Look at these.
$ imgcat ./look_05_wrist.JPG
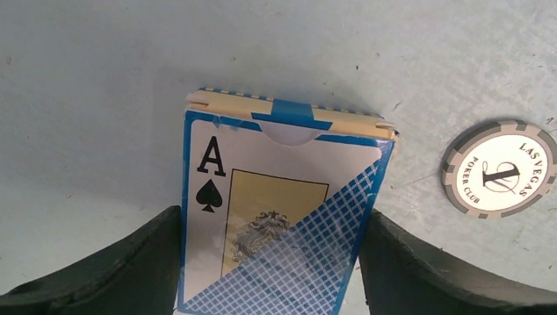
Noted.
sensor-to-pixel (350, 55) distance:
124 mm
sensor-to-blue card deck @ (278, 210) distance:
121 mm
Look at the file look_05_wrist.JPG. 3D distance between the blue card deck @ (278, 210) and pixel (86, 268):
58 mm
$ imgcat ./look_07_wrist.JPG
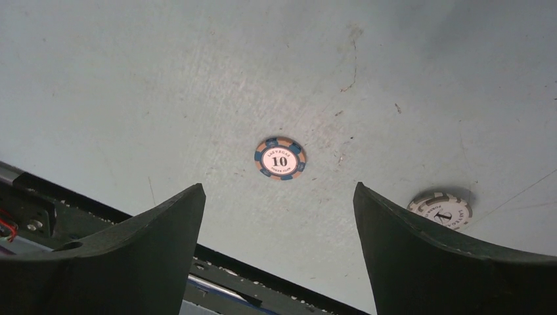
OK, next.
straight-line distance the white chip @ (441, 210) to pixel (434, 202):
11 mm
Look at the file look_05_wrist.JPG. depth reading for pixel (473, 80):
126 mm
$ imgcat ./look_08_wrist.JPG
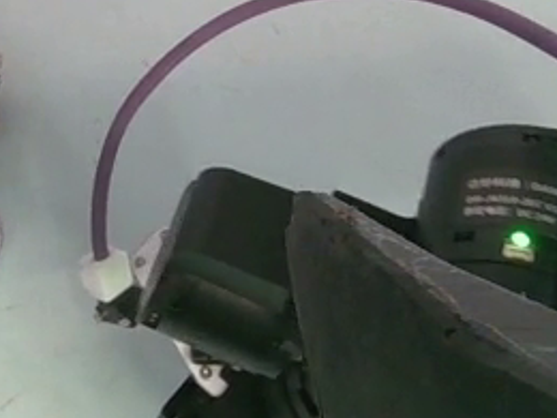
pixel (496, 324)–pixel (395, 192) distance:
535 mm
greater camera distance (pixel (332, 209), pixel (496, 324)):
pixel (332, 209)
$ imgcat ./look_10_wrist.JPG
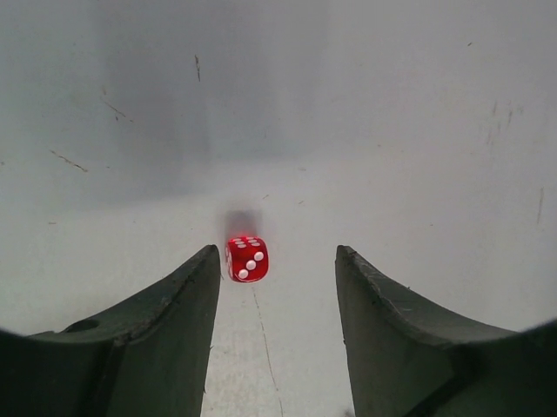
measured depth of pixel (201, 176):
173 mm
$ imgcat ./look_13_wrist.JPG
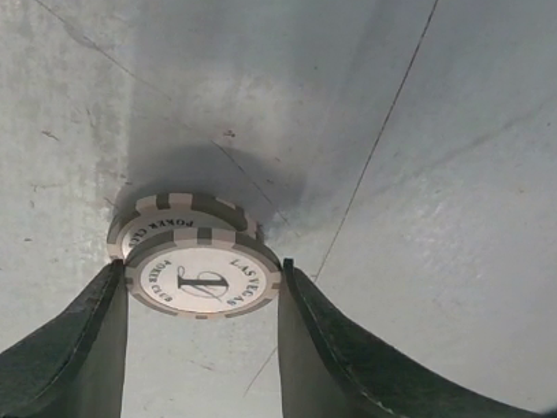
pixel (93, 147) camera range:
135 mm
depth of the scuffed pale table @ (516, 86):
128 mm
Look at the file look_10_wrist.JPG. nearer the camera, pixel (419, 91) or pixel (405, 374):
pixel (405, 374)
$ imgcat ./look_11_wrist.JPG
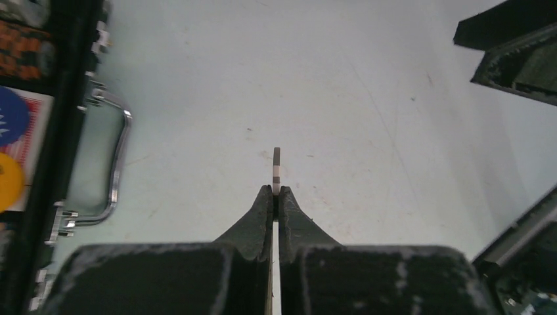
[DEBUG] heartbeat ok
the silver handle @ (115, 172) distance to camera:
249 mm
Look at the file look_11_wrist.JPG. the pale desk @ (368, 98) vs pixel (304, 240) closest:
pixel (304, 240)
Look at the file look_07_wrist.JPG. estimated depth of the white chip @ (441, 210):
217 mm
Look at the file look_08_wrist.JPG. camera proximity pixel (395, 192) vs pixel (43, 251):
pixel (43, 251)
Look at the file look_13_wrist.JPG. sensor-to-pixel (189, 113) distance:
129 mm
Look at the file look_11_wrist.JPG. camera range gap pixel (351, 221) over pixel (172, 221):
73 mm
